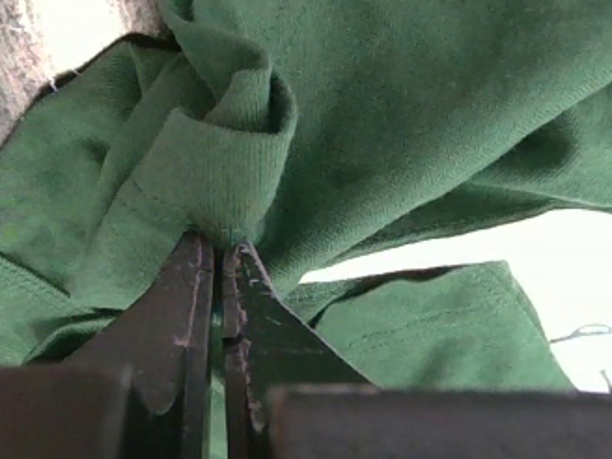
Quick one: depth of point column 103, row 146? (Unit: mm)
197

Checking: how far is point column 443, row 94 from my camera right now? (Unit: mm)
181

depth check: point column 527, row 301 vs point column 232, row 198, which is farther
point column 527, row 301

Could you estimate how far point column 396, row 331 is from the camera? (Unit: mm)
243

